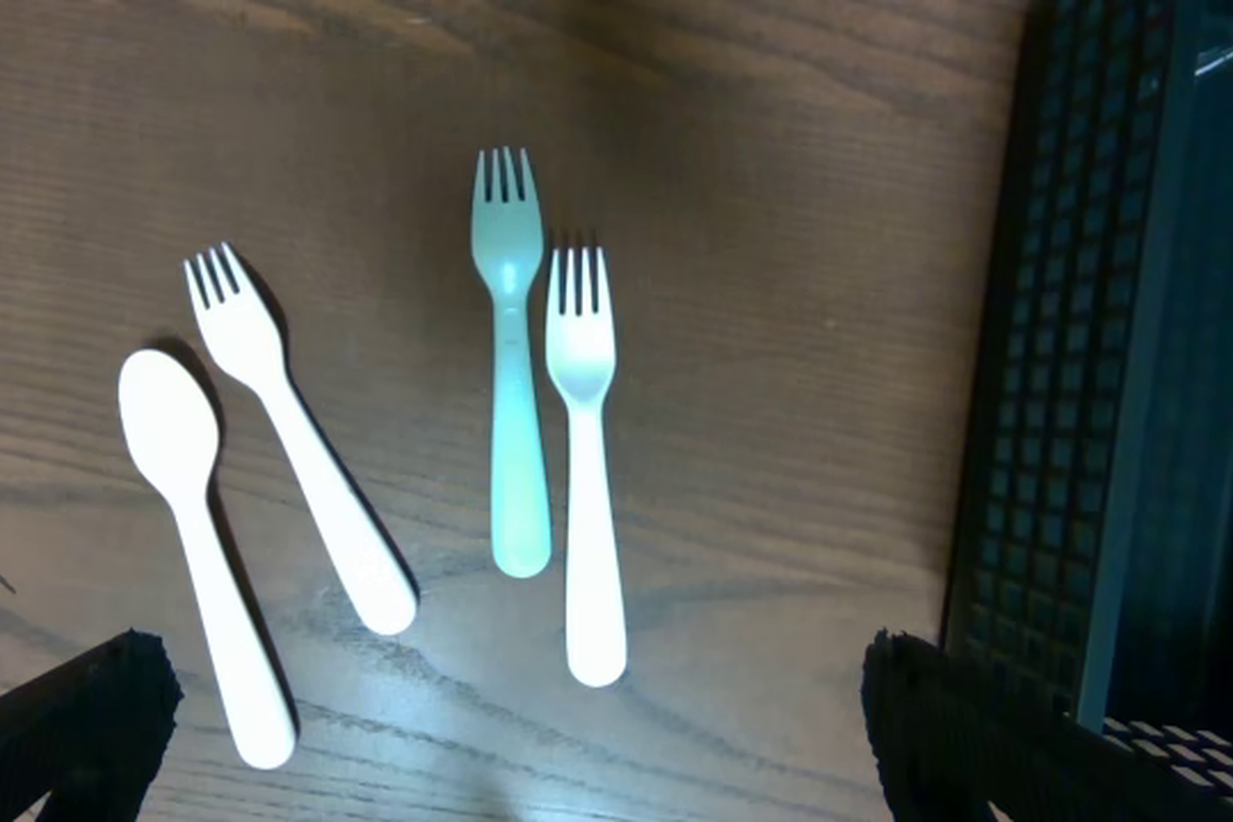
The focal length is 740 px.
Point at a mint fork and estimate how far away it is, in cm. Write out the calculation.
Pixel: (508, 206)
Opposite edges: (505, 149), (516, 576)
Size in the image = √((516 - 505)² + (576 - 149)²) = 427 px
Real size ≈ 16.0 cm
Depth = focal length × real size / size in the image = 740 × 16.0 / 427 = 27.7 cm
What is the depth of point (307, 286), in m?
0.28
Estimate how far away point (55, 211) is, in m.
0.28
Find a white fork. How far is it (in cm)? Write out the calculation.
Pixel: (238, 327)
Opposite edges: (197, 257), (406, 626)
Size in the image = √((406 - 197)² + (626 - 257)²) = 424 px
Real size ≈ 15.9 cm
Depth = focal length × real size / size in the image = 740 × 15.9 / 424 = 27.8 cm
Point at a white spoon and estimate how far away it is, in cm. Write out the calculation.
Pixel: (172, 432)
Opposite edges: (148, 351), (267, 768)
Size in the image = √((267 - 148)² + (768 - 351)²) = 434 px
Real size ≈ 16.1 cm
Depth = focal length × real size / size in the image = 740 × 16.1 / 434 = 27.5 cm
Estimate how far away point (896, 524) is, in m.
0.28
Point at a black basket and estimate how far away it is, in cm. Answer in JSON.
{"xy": [1090, 601], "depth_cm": 20.6}
